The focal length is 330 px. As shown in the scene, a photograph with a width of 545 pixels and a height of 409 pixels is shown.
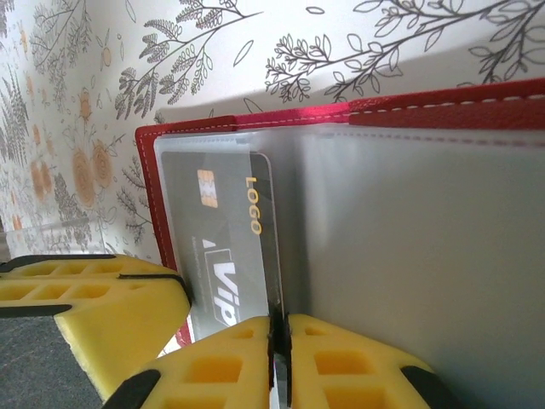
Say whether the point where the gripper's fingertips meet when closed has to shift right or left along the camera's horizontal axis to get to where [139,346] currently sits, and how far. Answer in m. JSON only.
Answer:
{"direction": "left", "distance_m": 0.046}

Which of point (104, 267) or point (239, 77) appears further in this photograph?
point (104, 267)

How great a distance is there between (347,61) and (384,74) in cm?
1.1

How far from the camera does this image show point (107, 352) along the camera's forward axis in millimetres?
100

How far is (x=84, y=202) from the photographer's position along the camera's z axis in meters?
0.240

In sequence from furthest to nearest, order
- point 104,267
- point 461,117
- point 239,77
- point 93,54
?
1. point 93,54
2. point 104,267
3. point 239,77
4. point 461,117

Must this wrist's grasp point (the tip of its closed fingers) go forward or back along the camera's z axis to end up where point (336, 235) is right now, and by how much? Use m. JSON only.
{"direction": "back", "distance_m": 0.017}

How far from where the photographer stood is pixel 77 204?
252 millimetres

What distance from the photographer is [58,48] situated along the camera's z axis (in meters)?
0.219

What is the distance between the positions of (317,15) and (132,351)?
4.44 inches

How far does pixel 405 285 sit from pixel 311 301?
0.094 ft

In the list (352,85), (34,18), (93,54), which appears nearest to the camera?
(352,85)

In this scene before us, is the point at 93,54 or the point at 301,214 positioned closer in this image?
the point at 301,214

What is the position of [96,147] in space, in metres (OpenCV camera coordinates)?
(-0.110, -0.035, 0.204)

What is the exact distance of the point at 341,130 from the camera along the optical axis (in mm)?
71

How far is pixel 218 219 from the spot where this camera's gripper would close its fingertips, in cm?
3.6

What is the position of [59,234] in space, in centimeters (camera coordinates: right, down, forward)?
(-20.4, 2.9, 31.0)

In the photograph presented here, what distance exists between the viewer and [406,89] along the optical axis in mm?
71

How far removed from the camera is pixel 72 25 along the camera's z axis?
0.195 m

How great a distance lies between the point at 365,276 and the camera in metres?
0.072

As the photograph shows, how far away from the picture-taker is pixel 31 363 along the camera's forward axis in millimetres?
93

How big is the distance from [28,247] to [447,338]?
52.9 centimetres

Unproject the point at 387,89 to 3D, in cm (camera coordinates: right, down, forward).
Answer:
(2.5, -2.6, 7.4)

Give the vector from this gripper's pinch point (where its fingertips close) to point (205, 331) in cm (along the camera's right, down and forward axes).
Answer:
(-2.8, 1.3, 3.3)

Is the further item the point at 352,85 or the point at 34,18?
the point at 34,18

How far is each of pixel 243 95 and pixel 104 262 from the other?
0.287ft

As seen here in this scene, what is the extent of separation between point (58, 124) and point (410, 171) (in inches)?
10.74
